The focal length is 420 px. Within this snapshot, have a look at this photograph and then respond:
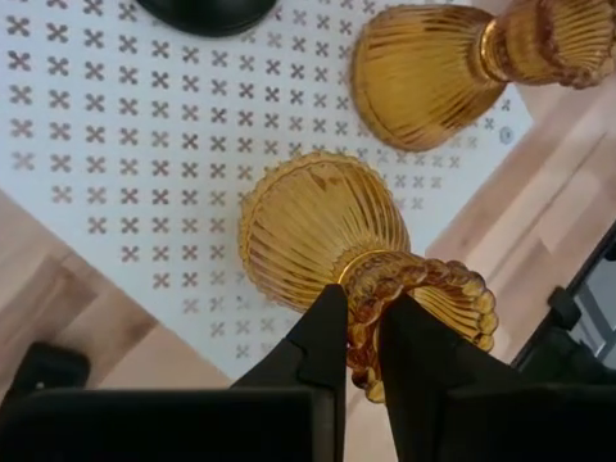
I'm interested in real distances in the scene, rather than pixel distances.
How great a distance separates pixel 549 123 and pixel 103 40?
458mm

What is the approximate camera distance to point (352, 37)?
195 millimetres

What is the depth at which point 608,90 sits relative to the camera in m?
0.487

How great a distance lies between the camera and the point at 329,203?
128 mm

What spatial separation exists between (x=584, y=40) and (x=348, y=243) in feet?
0.332

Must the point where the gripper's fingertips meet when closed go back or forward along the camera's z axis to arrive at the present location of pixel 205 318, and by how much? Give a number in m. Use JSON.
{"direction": "forward", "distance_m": 0.074}

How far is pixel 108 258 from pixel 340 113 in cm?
12.0

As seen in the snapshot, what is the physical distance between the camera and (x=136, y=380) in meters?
0.294

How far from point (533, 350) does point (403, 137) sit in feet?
1.335

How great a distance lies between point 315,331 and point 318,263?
0.045 m

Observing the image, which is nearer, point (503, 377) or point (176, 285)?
point (503, 377)

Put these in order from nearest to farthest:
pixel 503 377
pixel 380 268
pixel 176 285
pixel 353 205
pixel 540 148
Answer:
pixel 503 377
pixel 380 268
pixel 353 205
pixel 176 285
pixel 540 148

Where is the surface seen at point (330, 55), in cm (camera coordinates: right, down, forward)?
(1.1, -8.1, 19.3)

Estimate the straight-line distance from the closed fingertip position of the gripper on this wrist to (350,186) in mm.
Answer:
41

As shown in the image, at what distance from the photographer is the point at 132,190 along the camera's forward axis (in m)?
0.166

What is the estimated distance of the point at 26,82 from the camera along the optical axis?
5.87 inches

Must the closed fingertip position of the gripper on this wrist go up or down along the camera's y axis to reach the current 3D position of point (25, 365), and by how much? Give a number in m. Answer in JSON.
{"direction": "down", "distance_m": 0.063}

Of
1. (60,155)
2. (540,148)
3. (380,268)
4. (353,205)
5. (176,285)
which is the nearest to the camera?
(380,268)

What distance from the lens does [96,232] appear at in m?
0.163

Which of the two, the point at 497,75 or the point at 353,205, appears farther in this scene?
the point at 497,75

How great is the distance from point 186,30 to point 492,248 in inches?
15.02

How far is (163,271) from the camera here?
174mm

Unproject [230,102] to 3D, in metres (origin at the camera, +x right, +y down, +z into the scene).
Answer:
(-0.033, -0.054, 0.177)

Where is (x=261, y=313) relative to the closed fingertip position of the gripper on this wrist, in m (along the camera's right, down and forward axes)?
(-0.036, 0.018, 0.083)

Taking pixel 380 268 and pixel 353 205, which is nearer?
pixel 380 268

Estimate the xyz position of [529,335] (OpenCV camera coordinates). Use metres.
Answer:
(0.261, 0.123, 0.476)

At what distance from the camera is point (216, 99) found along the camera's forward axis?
17.5 cm
